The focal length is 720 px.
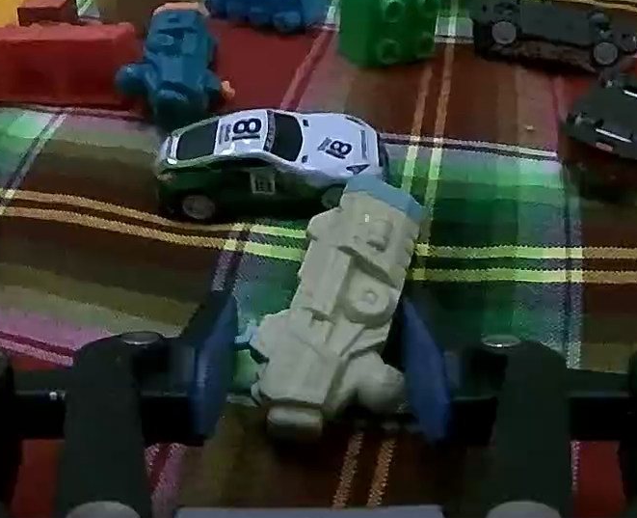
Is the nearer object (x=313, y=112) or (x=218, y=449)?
(x=218, y=449)

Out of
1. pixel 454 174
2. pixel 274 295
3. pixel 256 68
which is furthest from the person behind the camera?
pixel 256 68

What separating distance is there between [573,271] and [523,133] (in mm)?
58

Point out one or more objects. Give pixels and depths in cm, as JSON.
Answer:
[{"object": "beige toy truck", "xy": [347, 294], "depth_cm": 15.6}]

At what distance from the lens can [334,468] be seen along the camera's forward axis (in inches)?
5.76

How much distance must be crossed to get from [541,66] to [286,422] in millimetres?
170

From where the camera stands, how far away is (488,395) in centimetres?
9.6

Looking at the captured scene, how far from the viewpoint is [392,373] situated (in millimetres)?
147

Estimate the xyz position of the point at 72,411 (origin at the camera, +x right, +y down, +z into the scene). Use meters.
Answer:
(-0.028, 0.018, 0.079)

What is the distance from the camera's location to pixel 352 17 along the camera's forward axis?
24.3 centimetres

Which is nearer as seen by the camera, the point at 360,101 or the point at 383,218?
the point at 383,218

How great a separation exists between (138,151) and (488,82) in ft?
0.387

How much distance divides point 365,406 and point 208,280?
5.5 cm

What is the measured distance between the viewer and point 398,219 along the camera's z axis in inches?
6.54

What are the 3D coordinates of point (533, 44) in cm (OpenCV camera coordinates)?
(7.8, -7.5, 24.2)

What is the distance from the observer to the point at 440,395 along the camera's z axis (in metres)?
0.100

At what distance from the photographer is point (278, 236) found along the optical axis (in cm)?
18.7

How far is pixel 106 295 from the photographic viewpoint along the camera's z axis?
17.9 centimetres
